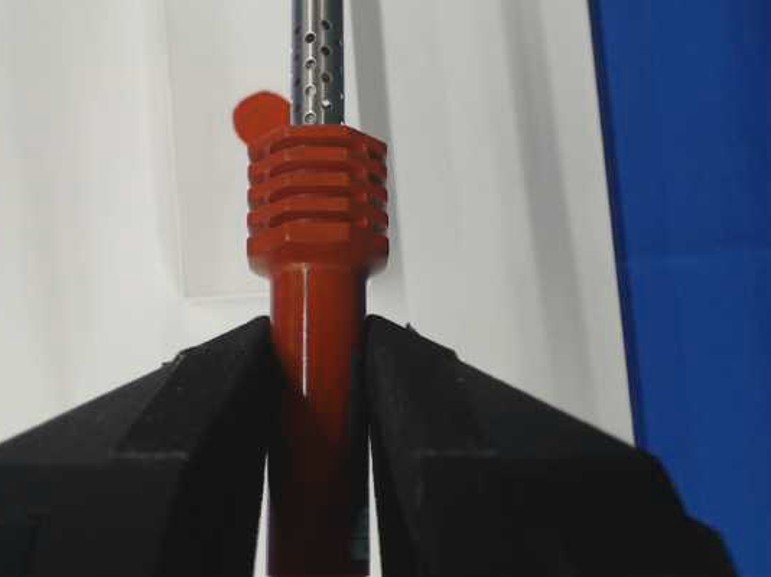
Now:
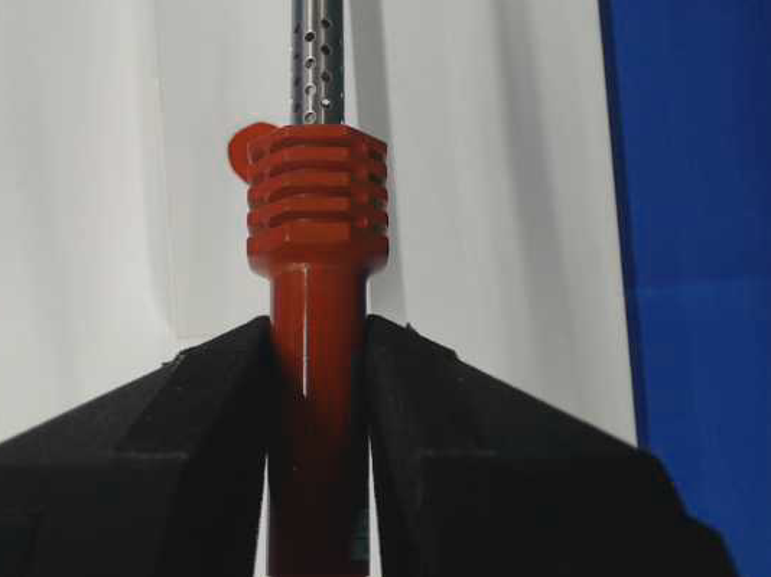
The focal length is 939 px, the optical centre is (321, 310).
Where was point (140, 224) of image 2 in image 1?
[149, 192]
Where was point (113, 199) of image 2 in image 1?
[123, 168]
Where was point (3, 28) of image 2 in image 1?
[20, 6]
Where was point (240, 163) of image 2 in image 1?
[246, 129]
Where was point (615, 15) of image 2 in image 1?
out of view
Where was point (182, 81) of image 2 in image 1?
[189, 56]
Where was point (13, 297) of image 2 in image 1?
[27, 261]
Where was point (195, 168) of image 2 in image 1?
[202, 138]
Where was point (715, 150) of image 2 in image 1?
[701, 128]
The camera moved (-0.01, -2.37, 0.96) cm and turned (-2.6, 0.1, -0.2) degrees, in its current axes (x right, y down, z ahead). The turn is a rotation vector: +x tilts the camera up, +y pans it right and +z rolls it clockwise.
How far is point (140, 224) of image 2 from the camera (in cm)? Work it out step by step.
In image 1: (149, 192)
Lens distortion: small
With the camera's turn undone = (149, 192) rotated by (2.6, -0.1, 0.2) degrees = (147, 148)
Disparity in y = 148 - 224 = -76 px
Pixels from centre = 148 - 310 = -162 px
Depth = (focal length × move down - pixels from centre × move ahead) / disparity = (939 × (-2.37) - (-162) × 0.96) / (-76) = (-2225.43 - (-155.52)) / (-76) = -2069.91 / (-76) = 27.2 cm
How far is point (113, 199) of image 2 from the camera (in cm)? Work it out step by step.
In image 1: (123, 168)
Lens distortion: small
With the camera's turn undone = (123, 168) rotated by (2.6, -0.1, 0.2) degrees = (120, 123)
Disparity in y = 123 - 199 = -76 px
Pixels from centre = 123 - 310 = -187 px
Depth = (focal length × move down - pixels from centre × move ahead) / disparity = (939 × (-2.37) - (-187) × 0.96) / (-76) = (-2225.43 - (-179.52)) / (-76) = -2045.91 / (-76) = 26.9 cm
